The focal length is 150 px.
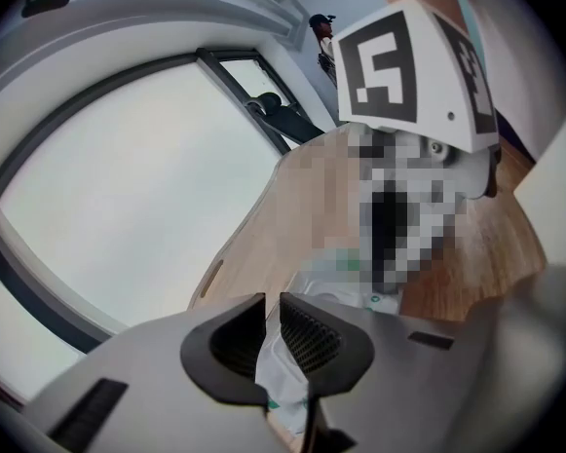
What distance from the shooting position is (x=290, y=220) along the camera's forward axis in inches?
13.11

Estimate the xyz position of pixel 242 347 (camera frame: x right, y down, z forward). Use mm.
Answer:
(-22, 67, 66)

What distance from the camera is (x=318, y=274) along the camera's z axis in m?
0.165

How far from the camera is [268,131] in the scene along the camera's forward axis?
3.555 feet

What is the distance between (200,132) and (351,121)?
97.4cm

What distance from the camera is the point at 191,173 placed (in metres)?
0.683

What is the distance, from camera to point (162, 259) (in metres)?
0.553

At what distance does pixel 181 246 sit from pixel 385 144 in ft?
2.629

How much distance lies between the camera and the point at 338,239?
22.6 centimetres

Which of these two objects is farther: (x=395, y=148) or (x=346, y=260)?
(x=346, y=260)

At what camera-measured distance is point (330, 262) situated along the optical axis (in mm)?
167

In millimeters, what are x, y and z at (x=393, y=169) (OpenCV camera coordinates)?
(84, -43, 94)

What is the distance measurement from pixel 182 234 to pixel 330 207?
27.20 inches

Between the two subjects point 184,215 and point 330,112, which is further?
point 330,112

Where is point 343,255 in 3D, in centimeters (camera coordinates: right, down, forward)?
(7.1, 3.4, 16.6)

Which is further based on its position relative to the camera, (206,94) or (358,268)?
(206,94)

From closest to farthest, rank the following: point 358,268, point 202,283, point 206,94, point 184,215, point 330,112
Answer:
point 358,268 → point 202,283 → point 184,215 → point 206,94 → point 330,112

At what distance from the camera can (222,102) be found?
2.763 ft

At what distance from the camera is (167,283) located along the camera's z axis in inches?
21.91

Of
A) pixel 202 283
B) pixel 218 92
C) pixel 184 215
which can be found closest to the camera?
pixel 202 283

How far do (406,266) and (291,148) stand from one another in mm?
1368

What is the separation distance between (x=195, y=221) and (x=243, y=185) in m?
0.396

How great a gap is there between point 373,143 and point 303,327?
128 millimetres
